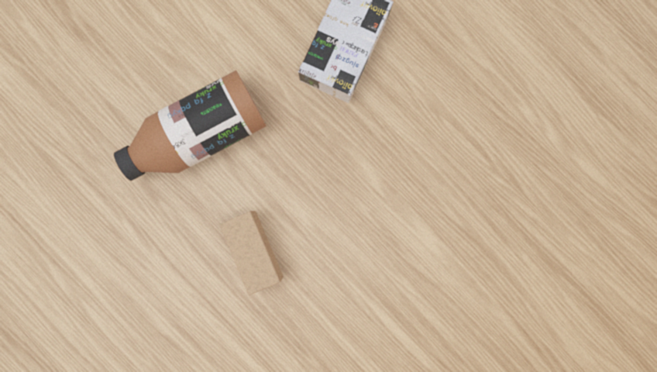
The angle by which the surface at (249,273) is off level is 0°.
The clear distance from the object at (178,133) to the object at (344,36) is 4.9 cm.
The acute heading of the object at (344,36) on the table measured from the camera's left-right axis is 65°.
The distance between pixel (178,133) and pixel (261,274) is 14.2 cm.
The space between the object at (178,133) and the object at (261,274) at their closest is 6.0 cm.
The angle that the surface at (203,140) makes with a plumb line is 50°.
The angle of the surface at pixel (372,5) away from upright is 90°.
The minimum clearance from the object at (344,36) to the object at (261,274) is 13.2 cm.
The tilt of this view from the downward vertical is 3°.
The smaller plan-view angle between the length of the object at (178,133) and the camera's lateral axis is 28°.
